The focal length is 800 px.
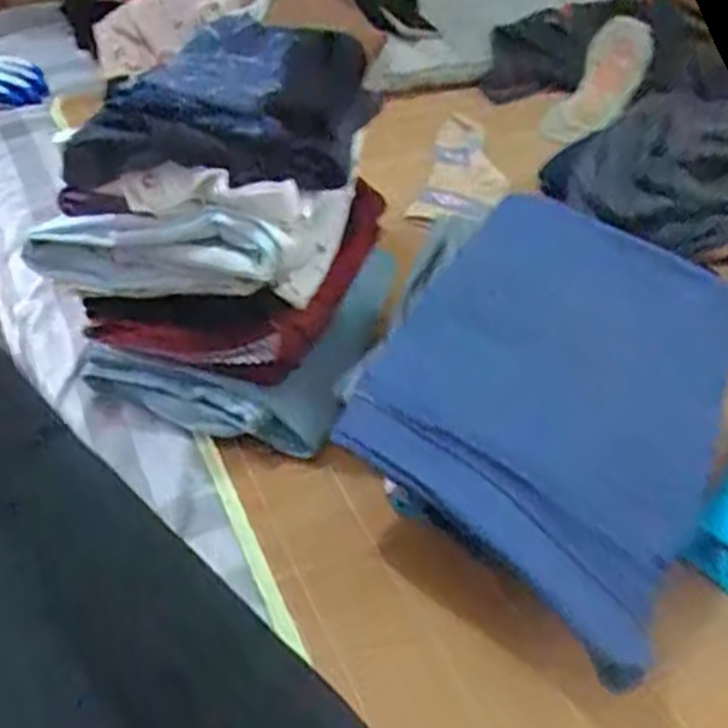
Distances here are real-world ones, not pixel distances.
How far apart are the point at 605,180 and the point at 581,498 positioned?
0.370m

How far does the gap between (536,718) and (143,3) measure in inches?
43.34

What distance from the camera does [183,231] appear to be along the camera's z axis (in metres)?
0.557

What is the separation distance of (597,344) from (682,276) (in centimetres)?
8.2

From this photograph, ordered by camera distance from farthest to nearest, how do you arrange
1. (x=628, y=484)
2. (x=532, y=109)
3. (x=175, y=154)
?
(x=532, y=109) → (x=628, y=484) → (x=175, y=154)

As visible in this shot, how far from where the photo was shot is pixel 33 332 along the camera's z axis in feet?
2.372

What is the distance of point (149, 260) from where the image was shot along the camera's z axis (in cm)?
58.4

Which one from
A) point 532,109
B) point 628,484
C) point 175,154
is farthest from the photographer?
point 532,109

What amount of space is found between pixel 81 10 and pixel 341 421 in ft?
2.897

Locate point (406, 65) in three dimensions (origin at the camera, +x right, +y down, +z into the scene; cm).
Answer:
(6.0, -42.3, 111.8)

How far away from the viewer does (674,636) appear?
54.2 cm

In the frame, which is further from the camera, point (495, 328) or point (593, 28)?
point (593, 28)

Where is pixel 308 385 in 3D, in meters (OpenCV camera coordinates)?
(-0.042, 0.016, 0.613)

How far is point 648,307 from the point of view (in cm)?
63.4

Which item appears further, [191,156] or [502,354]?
[502,354]

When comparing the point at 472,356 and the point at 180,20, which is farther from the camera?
the point at 180,20

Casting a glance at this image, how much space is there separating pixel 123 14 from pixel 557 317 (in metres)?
0.921

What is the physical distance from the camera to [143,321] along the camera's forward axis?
621mm

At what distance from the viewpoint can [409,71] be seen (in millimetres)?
1117

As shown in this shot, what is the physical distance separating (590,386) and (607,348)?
0.033 m

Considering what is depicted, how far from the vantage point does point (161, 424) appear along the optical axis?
65.1 cm

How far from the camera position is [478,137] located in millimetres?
1038

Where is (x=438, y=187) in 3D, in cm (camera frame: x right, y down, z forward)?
(8.5, -20.1, 90.7)
